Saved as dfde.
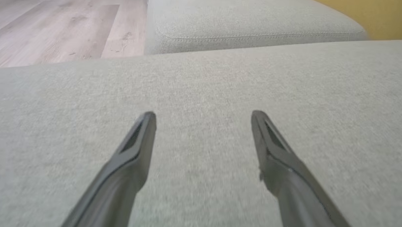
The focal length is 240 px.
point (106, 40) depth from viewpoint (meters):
1.364
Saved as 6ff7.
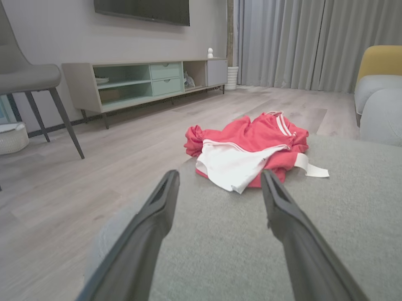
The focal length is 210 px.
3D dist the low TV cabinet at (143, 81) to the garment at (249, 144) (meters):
1.835
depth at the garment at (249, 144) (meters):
0.371
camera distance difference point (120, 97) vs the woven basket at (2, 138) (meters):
0.720
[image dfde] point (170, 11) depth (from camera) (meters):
0.600
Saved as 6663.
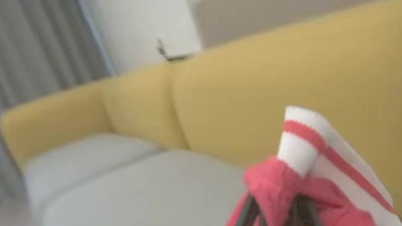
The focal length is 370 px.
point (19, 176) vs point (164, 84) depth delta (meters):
1.658
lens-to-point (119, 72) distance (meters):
3.288
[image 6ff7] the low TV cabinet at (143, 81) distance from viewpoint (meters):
1.979
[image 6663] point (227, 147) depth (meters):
1.236
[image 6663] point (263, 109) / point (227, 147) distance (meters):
0.310
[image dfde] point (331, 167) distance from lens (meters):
0.159
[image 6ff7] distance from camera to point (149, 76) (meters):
1.982
